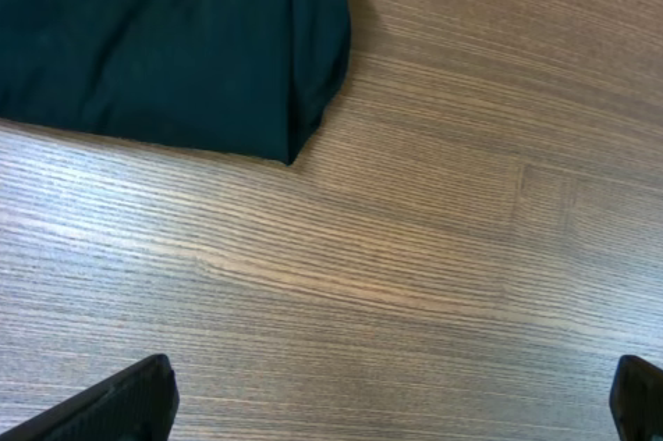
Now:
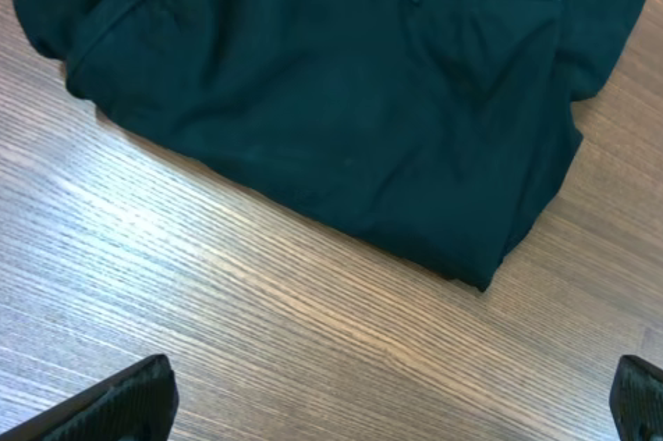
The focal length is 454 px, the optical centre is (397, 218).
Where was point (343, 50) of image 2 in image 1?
out of view
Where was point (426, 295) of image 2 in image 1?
[234, 186]
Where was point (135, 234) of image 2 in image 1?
out of view
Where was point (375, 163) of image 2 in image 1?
[84, 34]
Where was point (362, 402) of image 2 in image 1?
[178, 321]
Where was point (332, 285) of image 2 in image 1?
[108, 200]
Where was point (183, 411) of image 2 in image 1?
out of view
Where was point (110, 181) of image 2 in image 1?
out of view
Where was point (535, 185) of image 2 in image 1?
[306, 14]
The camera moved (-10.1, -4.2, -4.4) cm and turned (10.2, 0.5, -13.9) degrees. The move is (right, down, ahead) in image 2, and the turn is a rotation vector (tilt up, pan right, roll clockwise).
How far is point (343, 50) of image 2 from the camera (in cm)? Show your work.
Same point in image 1: out of view, so can't triangulate
Estimated depth ≈ 24.6 cm
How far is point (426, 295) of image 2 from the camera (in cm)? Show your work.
Same point in image 1: (234, 186)
Lens distortion: small
With the camera's turn undone = (234, 186) rotated by (-10.2, -0.5, 13.9) degrees = (233, 227)
Disparity in x = 233 − 426 = -193 px
Pixels from centre = 233 − 397 = -164 px
Depth = (focal length × move right − pixels from centre × move ahead) ÷ disparity = (454 × (-10.1) − (-164) × (-4.4)) ÷ (-193) = (-4585.4 − 721.6) ÷ (-193) = -5307 ÷ (-193) = 27.5 cm
